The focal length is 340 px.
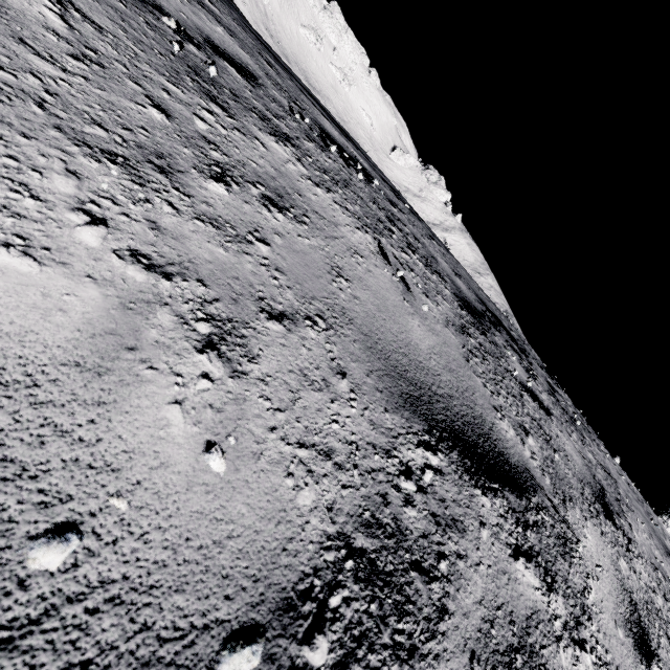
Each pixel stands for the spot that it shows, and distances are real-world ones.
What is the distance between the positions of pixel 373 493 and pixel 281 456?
33 cm

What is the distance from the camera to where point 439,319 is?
2314 mm

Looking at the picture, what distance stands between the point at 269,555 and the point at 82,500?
0.37 m

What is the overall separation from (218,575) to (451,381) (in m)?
1.49

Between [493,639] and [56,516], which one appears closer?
[56,516]

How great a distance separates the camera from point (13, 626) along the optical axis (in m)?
0.44

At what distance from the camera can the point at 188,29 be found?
6.51 feet

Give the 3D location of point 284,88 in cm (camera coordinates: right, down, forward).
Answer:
(-45, -220, 299)

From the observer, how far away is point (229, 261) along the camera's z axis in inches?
42.4

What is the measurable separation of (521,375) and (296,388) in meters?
3.51

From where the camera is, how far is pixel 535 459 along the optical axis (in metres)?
2.09

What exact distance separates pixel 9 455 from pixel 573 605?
2045 mm

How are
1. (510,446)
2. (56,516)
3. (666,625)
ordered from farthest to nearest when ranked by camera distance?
1. (666,625)
2. (510,446)
3. (56,516)

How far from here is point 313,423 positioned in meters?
0.96

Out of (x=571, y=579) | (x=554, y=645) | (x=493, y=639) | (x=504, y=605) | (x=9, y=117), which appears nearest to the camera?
(x=9, y=117)

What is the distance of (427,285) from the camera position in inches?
106

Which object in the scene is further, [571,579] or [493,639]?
[571,579]

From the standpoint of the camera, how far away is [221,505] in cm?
68

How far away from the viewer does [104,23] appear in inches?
52.9

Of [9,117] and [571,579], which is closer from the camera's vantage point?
[9,117]

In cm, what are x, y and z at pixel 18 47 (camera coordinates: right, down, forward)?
(-89, -81, 95)

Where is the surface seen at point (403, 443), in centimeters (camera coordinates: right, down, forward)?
(25, 39, 120)

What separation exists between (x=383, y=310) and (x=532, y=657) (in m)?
1.39
